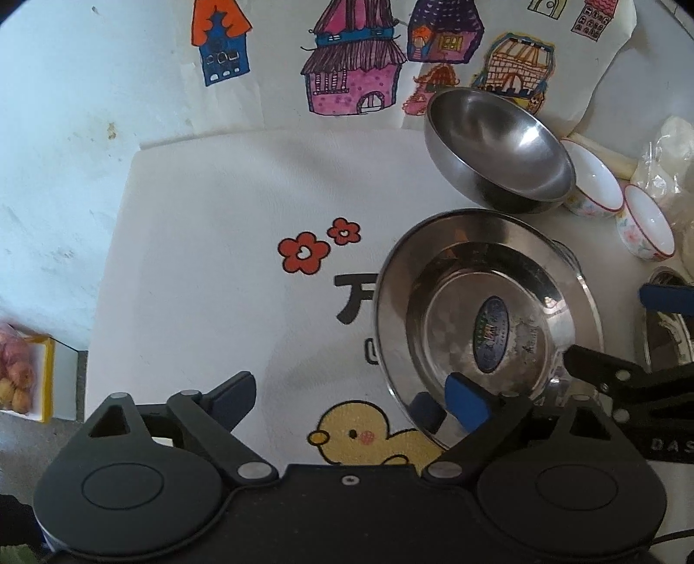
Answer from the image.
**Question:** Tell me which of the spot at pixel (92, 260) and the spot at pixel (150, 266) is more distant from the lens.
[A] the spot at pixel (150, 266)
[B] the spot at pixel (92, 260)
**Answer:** [B]

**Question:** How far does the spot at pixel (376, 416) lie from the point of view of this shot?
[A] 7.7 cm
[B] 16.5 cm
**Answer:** [B]

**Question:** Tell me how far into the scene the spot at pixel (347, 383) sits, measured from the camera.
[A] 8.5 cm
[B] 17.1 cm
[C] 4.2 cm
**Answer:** [B]

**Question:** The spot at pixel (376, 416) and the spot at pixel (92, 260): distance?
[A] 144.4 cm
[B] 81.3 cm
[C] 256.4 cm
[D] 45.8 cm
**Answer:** [D]

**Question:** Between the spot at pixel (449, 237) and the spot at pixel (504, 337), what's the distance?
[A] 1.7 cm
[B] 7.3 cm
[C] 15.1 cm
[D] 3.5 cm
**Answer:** [B]

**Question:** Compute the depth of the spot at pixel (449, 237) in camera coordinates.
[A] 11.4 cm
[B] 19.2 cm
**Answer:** [B]

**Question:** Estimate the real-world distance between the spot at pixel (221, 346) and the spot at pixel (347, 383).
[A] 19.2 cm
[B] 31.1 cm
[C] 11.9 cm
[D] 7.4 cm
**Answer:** [D]

